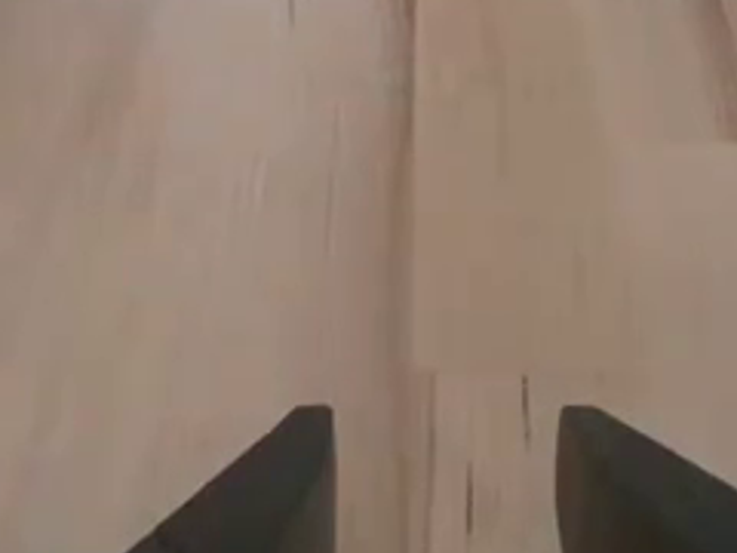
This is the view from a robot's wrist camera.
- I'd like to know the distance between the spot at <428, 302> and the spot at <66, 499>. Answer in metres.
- I'd say 0.074m.
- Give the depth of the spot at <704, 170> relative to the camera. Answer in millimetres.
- Around 214mm.
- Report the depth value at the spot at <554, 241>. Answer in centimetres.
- 20.0cm.
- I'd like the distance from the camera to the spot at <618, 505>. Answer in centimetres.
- 8.6cm or so.
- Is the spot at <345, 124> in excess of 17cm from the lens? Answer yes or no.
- yes
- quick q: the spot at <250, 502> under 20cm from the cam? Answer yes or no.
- yes
